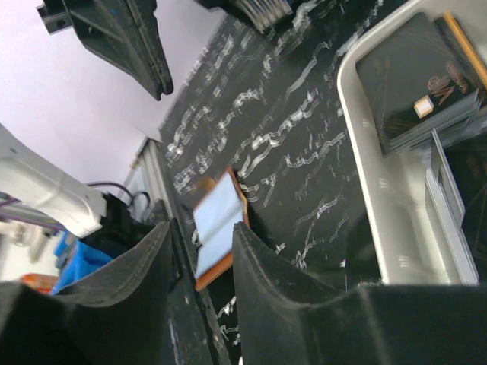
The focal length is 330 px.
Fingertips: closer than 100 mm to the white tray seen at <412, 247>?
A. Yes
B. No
B.
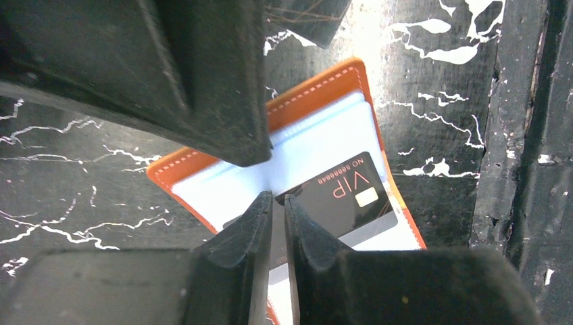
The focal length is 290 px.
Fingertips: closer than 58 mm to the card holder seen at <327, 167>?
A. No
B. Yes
B.
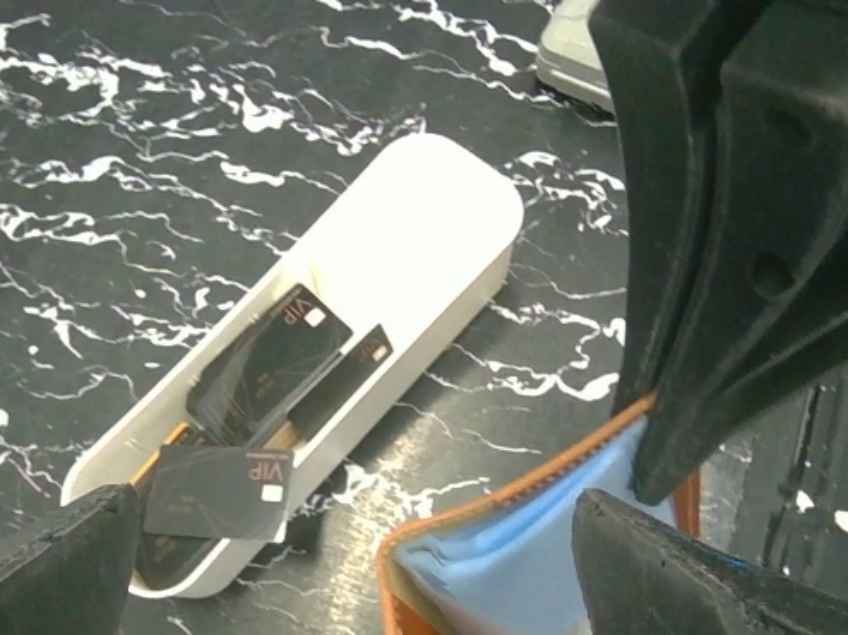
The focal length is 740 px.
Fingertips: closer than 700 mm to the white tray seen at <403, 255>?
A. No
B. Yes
B.
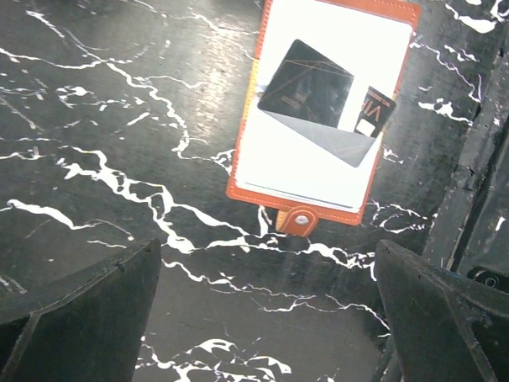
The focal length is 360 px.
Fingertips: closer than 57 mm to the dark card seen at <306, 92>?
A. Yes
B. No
B.
